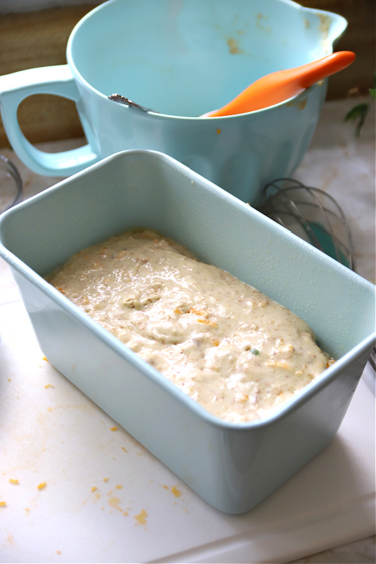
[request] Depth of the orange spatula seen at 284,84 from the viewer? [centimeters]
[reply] 75.4 centimeters
